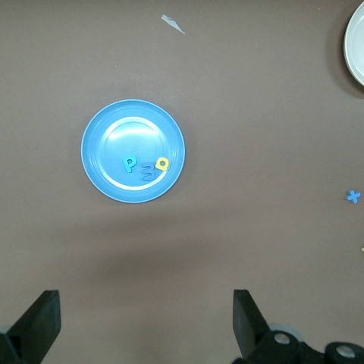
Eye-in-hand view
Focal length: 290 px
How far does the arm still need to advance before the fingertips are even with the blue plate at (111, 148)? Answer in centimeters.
approximately 42.2 centimeters
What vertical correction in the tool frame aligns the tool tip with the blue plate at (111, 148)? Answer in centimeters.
up: 9.8 centimeters
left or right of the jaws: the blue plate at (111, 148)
left
